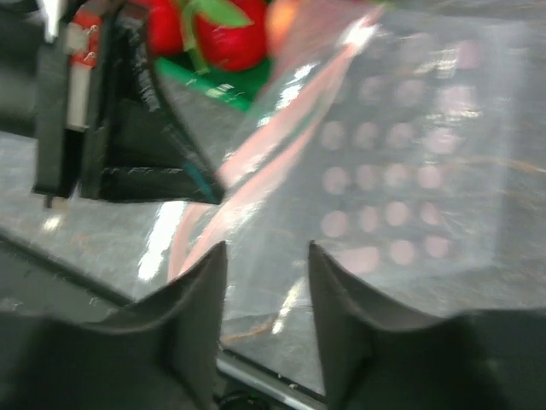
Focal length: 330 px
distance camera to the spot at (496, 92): 34.6 cm
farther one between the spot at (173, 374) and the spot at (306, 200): the spot at (306, 200)
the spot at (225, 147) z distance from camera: 38.4 cm
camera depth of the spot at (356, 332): 6.2 cm
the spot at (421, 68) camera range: 35.3 cm
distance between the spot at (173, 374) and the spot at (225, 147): 33.8 cm
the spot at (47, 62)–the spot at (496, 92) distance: 39.5 cm
